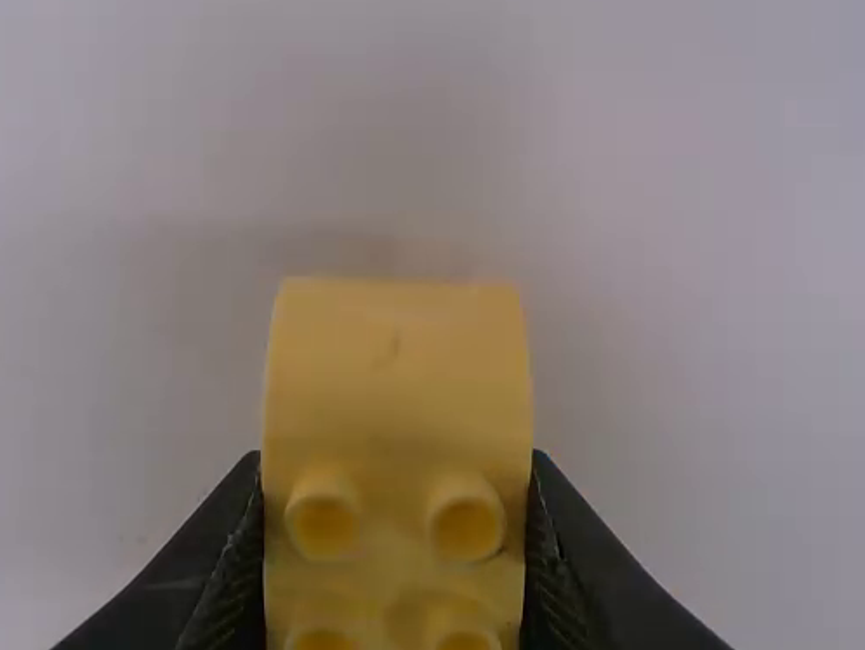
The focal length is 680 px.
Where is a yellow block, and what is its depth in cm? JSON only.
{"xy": [398, 421], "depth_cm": 8.1}
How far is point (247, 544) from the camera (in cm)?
7.4
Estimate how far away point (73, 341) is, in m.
0.119
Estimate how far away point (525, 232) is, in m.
0.111
